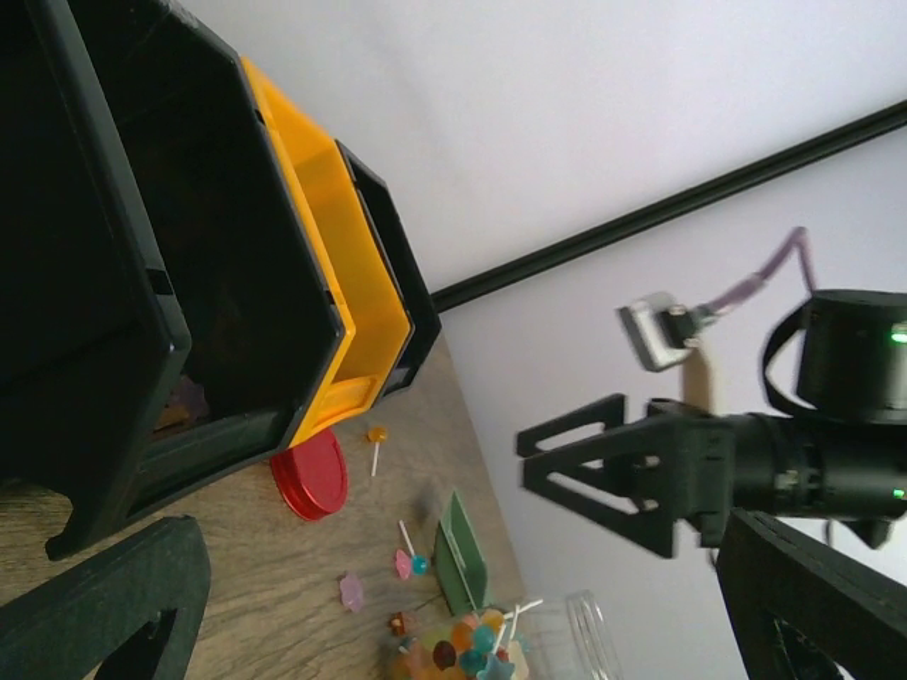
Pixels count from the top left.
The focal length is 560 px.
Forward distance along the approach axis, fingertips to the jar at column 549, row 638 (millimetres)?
Something like 142 millimetres.
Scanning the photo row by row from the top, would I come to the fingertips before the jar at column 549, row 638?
Yes.
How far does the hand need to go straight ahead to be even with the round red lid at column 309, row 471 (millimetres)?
I'd say 181 millimetres.
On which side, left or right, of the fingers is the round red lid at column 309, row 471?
Hmm, left.
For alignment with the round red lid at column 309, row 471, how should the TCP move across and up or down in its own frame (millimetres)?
It's 85 millimetres left and 124 millimetres down in the gripper's frame.
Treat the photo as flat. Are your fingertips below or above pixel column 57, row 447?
The fingertips appear below pixel column 57, row 447 in the photo.
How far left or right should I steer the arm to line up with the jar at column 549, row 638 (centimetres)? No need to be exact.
Roughly 5 centimetres right for the jar at column 549, row 638.
